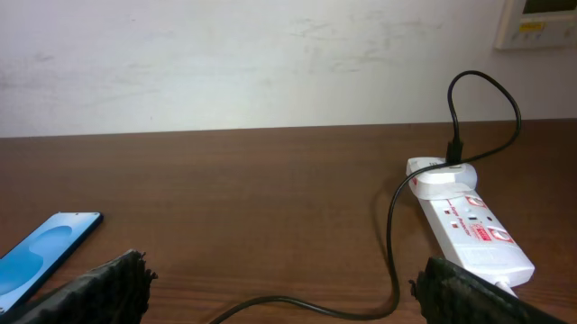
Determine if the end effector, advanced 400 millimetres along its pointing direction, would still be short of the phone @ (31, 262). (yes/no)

no

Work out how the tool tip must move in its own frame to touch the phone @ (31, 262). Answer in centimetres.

You'd move 28.6 centimetres left, 16.6 centimetres down and 17.3 centimetres forward.

